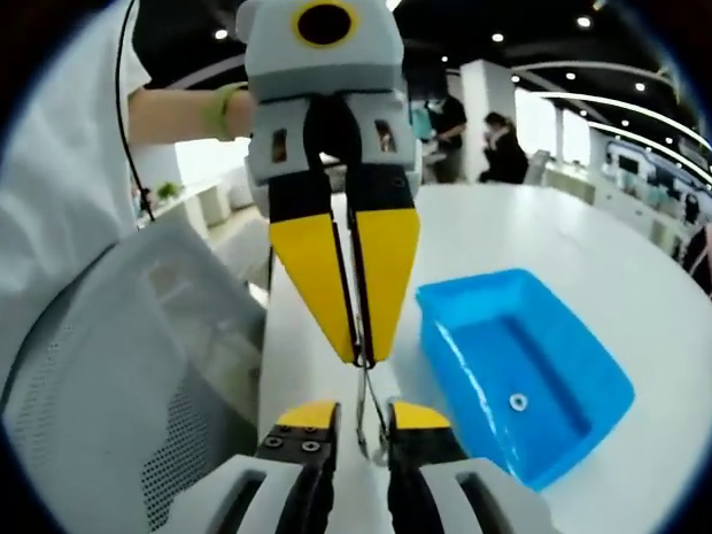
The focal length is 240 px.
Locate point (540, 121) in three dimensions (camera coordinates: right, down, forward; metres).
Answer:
(3.503, -2.923, 3.034)

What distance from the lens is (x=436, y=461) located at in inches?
2.07

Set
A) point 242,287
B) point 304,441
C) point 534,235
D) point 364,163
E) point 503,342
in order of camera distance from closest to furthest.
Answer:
point 304,441, point 364,163, point 503,342, point 242,287, point 534,235

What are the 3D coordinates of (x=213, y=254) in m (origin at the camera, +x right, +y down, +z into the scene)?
(-0.155, -0.016, 0.231)

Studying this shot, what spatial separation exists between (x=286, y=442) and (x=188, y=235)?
0.231m

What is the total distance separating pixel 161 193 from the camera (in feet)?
8.076

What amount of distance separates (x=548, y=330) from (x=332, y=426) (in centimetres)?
20.2

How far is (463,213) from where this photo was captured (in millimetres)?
509

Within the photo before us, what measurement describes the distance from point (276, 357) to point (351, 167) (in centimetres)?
18.5

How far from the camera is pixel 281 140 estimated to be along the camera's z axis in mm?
95

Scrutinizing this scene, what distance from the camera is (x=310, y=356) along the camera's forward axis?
0.208m

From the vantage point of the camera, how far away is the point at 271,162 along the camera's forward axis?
0.090 meters

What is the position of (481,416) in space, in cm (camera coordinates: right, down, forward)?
(7.1, 8.3, 10.4)

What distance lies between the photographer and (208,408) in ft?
0.490

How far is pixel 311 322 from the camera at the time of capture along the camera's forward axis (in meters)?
0.249

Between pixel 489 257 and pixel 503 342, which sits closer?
pixel 503 342

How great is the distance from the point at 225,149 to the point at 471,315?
173.87 inches

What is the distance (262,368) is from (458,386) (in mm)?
167

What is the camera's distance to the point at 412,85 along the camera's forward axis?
1428 millimetres

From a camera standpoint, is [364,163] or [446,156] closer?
[364,163]

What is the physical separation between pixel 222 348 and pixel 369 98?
236 millimetres

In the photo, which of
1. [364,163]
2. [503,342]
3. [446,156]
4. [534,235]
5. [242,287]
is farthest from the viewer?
[446,156]

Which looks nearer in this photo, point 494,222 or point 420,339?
point 420,339
